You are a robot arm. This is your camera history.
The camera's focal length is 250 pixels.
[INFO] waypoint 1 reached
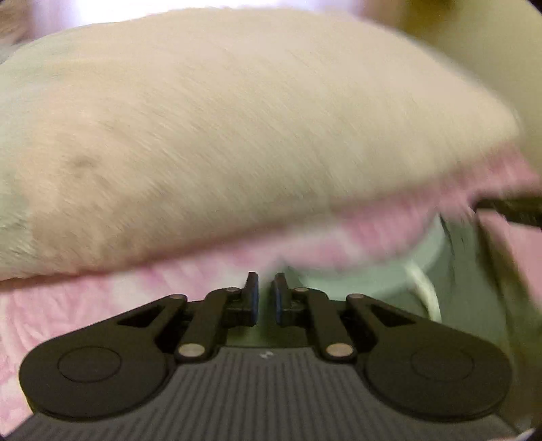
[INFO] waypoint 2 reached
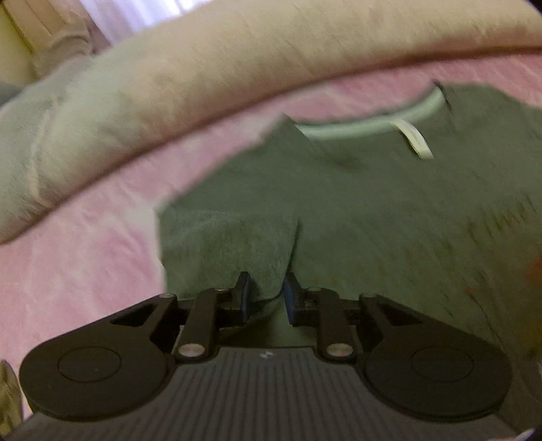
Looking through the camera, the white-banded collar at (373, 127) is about 20.9 cm away.
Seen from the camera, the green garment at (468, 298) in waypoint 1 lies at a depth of 18.0 cm.
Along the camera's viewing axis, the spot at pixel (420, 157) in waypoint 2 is 17.8 cm out.
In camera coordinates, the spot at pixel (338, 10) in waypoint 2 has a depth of 22.4 cm.
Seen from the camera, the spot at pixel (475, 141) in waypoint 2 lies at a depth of 16.7 cm.
